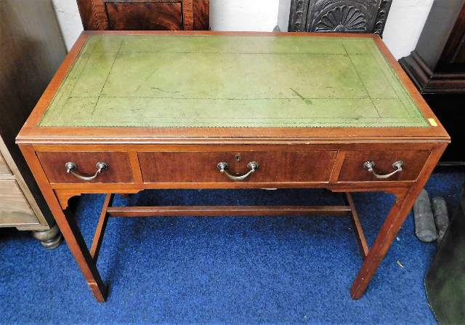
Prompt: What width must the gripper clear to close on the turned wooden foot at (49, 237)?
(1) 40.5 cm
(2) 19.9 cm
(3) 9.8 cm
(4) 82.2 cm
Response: (3) 9.8 cm

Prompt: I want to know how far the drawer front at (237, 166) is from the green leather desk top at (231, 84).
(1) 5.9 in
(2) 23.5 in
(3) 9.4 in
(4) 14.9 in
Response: (3) 9.4 in

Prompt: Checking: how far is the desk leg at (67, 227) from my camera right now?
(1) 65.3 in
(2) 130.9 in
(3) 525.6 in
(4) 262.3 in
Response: (1) 65.3 in

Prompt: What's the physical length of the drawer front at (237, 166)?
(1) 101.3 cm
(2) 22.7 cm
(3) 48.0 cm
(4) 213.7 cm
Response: (3) 48.0 cm

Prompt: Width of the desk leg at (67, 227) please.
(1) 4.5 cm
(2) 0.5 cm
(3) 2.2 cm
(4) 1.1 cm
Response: (1) 4.5 cm

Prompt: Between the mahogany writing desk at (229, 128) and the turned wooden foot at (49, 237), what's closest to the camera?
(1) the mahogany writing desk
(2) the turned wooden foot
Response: (1) the mahogany writing desk

